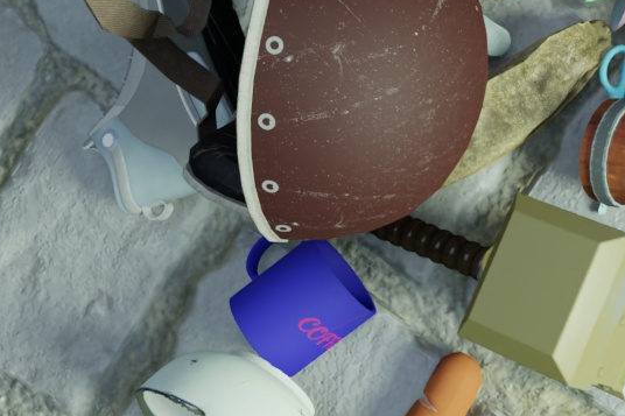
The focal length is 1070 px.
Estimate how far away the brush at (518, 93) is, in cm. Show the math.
Edge pixels: (444, 185), (611, 37)
Real span parallel to the image plane ≈ 17.4 cm
Apparent span = √((611 − 444)² + (185 − 37)²) = 223 px
Depth = focal length × real span / apparent span = 1070 × 17.4 / 223 = 83.5 cm
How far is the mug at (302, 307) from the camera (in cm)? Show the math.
Edge pixels: (253, 245), (331, 348)
Real span parallel to the image plane ≈ 10.2 cm
Apparent span = √((331 − 253)² + (348 − 245)²) = 129 px
Depth = focal length × real span / apparent span = 1070 × 10.2 / 129 = 84.6 cm
